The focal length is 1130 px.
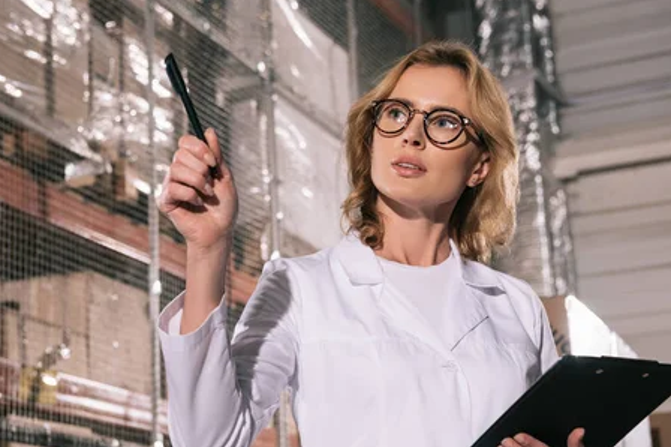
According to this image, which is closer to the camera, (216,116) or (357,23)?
(216,116)

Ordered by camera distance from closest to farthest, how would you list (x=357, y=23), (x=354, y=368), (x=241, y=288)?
(x=354, y=368)
(x=241, y=288)
(x=357, y=23)

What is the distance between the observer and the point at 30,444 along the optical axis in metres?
3.69

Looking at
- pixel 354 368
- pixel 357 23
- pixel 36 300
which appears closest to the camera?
pixel 354 368

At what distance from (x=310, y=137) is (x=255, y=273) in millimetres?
934

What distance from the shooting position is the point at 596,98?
758 cm

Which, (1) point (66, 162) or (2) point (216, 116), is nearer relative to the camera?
(1) point (66, 162)

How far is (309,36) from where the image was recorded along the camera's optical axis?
5940mm

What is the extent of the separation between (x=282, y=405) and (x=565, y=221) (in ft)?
9.56

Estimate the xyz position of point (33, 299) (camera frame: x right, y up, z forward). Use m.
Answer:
(-1.04, -0.26, 3.91)

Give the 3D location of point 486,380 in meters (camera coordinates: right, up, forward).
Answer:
(0.21, -0.22, 1.62)

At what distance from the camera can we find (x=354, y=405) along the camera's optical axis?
1.55m

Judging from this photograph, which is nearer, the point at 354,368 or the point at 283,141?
the point at 354,368

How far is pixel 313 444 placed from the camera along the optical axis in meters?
1.56

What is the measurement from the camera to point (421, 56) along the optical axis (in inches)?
77.4

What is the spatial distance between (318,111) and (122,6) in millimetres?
1503

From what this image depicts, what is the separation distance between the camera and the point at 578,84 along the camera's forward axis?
7.64 metres

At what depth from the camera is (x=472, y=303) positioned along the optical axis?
5.72ft

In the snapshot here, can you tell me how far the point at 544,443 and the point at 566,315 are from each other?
1.90 meters

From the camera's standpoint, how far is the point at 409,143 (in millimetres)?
1823

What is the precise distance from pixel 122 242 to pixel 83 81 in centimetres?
64

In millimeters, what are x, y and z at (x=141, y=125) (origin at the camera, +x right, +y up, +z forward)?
(-779, 394, 4542)

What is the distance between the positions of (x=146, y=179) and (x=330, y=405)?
308 cm
